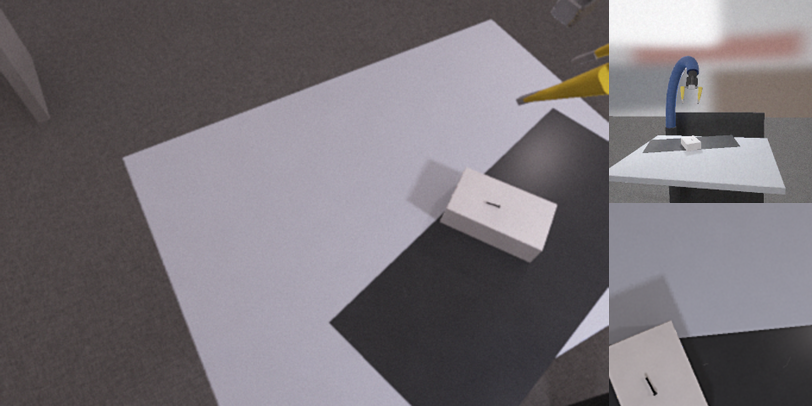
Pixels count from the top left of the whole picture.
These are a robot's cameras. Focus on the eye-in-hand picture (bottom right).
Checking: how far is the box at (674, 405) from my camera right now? around 296 mm
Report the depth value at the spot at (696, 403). around 303 mm
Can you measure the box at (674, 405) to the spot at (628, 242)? around 211 mm
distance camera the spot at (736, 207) around 405 mm
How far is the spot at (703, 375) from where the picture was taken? around 352 mm
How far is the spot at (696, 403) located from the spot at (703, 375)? around 53 mm
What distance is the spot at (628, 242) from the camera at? around 359 mm
